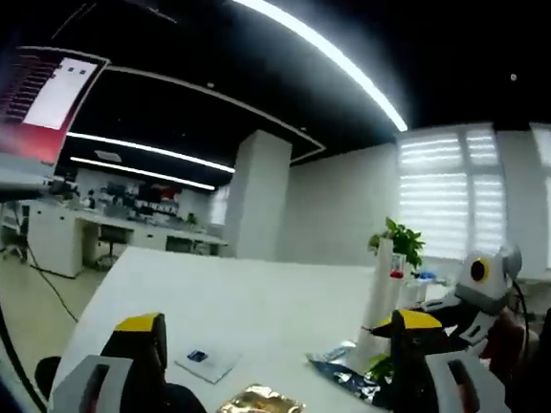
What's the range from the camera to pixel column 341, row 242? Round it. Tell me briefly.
Maybe 2.94 m.
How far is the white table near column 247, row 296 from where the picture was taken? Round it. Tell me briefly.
Maybe 0.47 m.
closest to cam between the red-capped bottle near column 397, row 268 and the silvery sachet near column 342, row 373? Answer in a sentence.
The silvery sachet is nearer the lens.
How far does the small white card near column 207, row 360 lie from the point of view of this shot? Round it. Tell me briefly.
About 0.18 m from the camera.
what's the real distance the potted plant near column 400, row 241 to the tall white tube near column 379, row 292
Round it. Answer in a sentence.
It comes to 0.88 m.
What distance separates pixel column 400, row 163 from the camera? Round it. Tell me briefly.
About 2.43 m from the camera.
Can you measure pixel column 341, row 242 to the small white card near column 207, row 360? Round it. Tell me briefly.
approx 2.99 m
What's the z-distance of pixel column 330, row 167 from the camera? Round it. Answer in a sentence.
I'd estimate 3.46 m.
